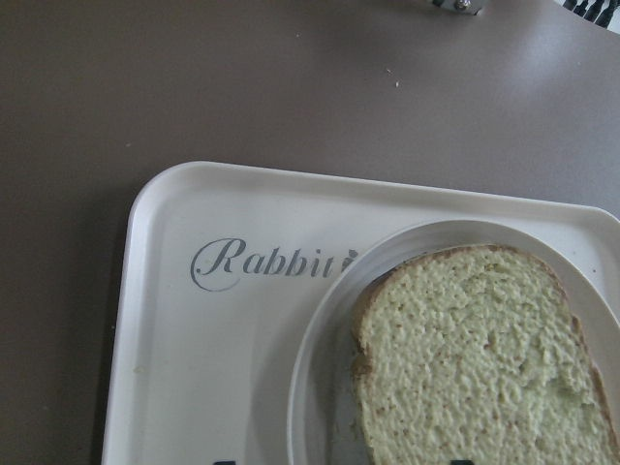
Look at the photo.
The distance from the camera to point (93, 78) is 23.2cm.
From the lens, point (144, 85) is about 23.8cm away.
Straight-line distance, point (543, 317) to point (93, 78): 24.5cm.
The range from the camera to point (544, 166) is 30.1cm.
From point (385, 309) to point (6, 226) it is 17.4cm.
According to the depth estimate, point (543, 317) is 19.5cm from the camera.
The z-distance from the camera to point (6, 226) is 20.4cm.
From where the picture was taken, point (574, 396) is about 18.7cm away.
